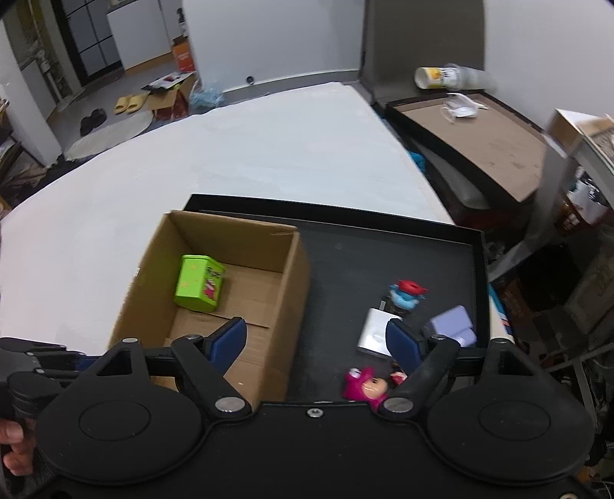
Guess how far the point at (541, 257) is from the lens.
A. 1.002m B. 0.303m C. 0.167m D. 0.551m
D.
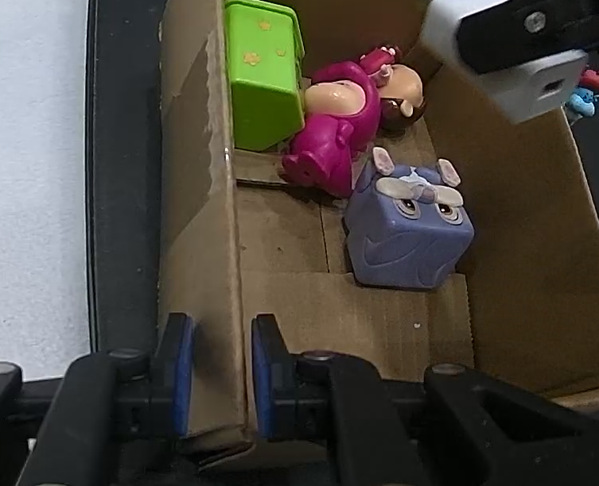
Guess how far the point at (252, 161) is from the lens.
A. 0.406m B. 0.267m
B.
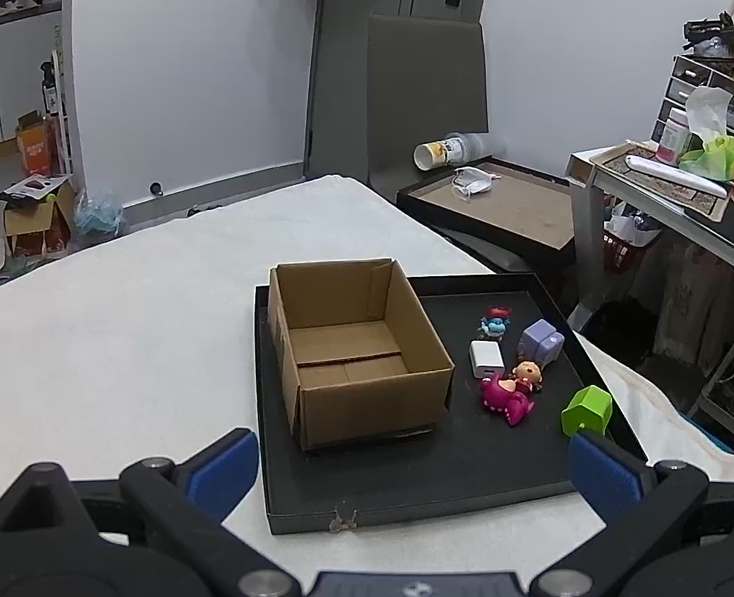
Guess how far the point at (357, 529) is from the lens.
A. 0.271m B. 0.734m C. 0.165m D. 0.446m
D.
